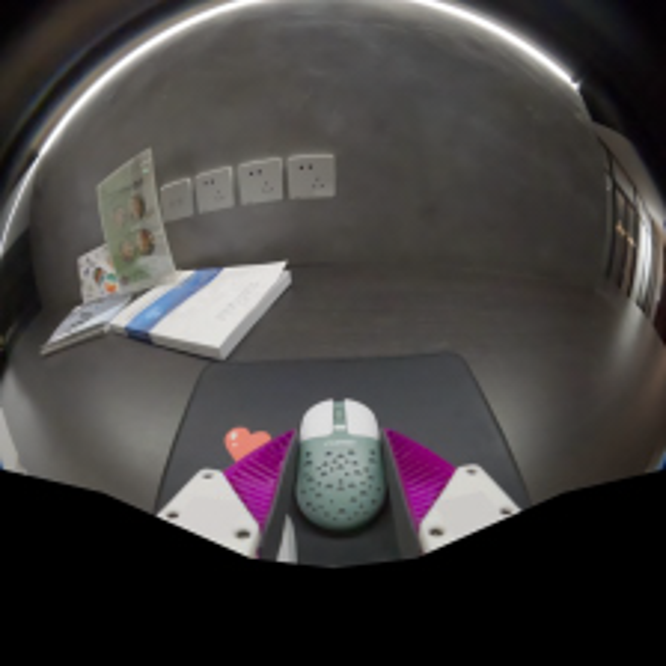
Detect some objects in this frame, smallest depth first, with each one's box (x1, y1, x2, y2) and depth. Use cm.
1. green and white computer mouse: [297, 398, 387, 532]; 14.1 cm
2. black mouse pad: [158, 354, 529, 568]; 23.1 cm
3. white book with blue band: [110, 262, 291, 360]; 34.9 cm
4. white wall socket: [288, 155, 336, 199]; 43.4 cm
5. white wall socket: [238, 158, 285, 205]; 43.8 cm
6. white wall socket: [196, 166, 235, 214]; 43.8 cm
7. white wall socket: [161, 178, 193, 223]; 44.4 cm

